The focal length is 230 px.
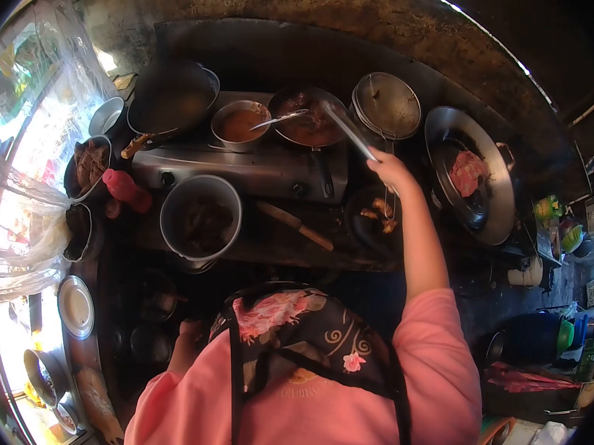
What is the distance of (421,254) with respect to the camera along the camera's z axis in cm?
35.8

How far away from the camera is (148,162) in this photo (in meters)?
0.596

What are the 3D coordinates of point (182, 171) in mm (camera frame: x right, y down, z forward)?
(-348, -159, 623)

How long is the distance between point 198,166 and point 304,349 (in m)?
0.603

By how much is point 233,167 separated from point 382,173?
435mm

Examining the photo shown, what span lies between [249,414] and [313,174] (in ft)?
2.012

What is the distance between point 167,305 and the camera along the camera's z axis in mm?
1067

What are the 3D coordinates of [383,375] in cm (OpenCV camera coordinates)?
(9.5, 16.4, 19.3)

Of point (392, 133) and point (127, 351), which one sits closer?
point (392, 133)

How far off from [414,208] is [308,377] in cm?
32.4

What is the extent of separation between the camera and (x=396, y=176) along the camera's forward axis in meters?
0.395

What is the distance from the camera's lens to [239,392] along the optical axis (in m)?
0.181

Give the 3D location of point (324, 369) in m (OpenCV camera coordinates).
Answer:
(0.030, 0.152, 0.200)

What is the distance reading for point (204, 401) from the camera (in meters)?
0.163

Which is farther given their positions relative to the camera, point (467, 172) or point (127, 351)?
point (127, 351)

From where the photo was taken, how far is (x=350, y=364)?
0.679ft

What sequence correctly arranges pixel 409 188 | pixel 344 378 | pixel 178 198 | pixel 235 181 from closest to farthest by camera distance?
pixel 344 378
pixel 409 188
pixel 178 198
pixel 235 181

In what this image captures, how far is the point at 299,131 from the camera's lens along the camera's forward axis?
0.650 m

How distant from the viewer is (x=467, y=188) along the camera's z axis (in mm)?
627

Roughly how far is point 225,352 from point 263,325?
2.68 inches

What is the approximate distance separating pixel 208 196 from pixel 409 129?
69.7 centimetres

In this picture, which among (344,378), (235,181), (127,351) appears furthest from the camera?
(127,351)

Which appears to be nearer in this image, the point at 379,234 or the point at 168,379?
the point at 168,379
